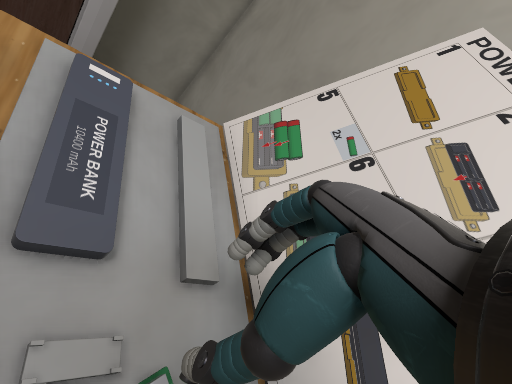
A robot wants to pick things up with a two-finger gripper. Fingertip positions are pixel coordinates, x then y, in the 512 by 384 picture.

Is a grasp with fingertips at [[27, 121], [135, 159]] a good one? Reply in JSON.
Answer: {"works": true}

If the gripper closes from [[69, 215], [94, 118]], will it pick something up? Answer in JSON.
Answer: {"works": false, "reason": "too_narrow"}

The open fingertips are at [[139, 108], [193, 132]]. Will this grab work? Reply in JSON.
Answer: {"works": false, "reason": "finger_hits_object"}

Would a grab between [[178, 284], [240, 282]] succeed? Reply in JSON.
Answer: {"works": false, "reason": "off_balance"}

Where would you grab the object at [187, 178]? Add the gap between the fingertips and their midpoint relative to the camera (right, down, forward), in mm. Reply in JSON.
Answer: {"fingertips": [[166, 180], [216, 197]], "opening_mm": 51, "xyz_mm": [-56, -2, 250]}

